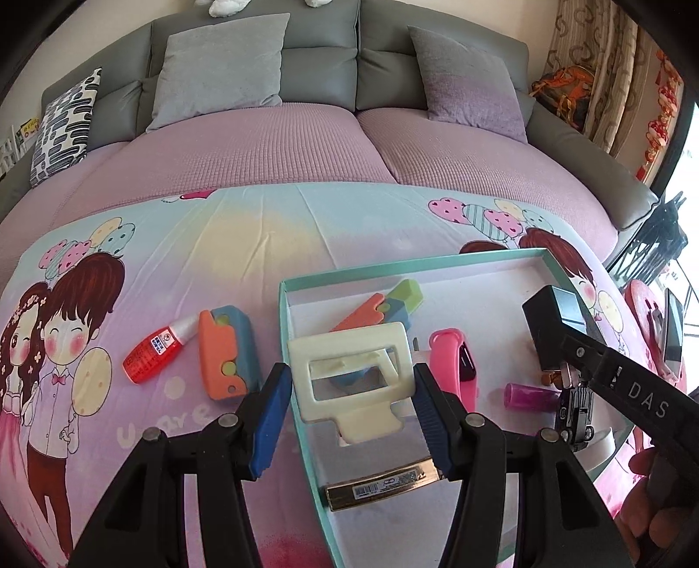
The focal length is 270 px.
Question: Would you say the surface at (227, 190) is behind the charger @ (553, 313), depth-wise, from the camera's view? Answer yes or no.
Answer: yes

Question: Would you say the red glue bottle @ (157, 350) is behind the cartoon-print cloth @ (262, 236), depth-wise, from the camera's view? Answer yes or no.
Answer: no

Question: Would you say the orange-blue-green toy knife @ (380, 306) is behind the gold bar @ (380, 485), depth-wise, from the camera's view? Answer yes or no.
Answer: yes

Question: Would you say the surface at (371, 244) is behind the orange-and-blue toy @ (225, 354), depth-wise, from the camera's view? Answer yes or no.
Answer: yes

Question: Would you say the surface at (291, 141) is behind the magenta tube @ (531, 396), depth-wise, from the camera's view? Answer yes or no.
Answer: yes

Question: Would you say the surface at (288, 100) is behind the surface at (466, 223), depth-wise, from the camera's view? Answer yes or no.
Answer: yes

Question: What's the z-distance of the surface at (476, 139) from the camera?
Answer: 21.0 inches

